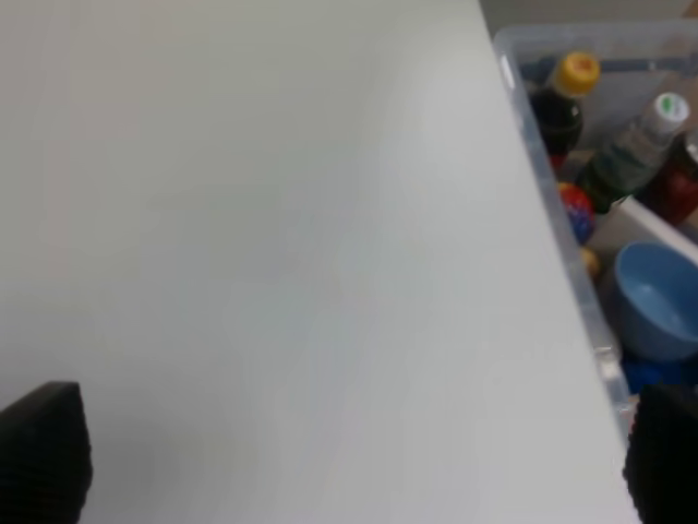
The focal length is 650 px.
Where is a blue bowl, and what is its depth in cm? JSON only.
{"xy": [656, 277], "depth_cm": 63.8}
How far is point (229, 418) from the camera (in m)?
0.384
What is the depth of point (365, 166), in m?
0.470
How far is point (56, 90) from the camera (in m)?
0.473
